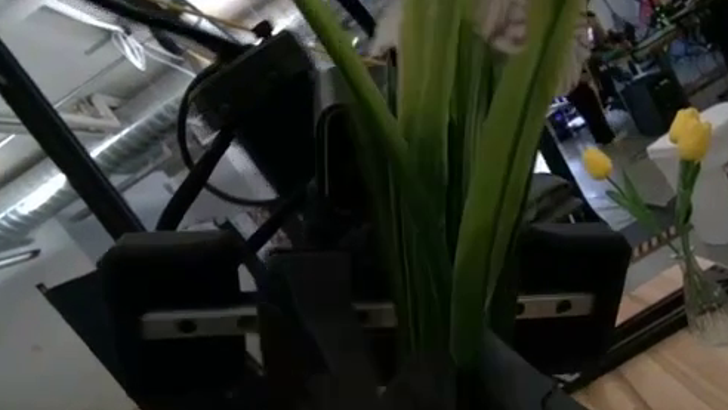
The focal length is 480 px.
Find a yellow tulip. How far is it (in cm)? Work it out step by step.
Pixel: (697, 135)
Opposite edges: (688, 160), (701, 121)
Apparent span = √((701 − 688)² + (160 − 121)²) = 41 px
Actual span ≈ 4.7 cm
Depth = focal length × actual span ÷ apparent span = 480 × 4.7 ÷ 41 = 55.0 cm
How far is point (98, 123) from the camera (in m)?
4.149
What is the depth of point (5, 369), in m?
4.146
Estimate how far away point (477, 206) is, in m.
0.097
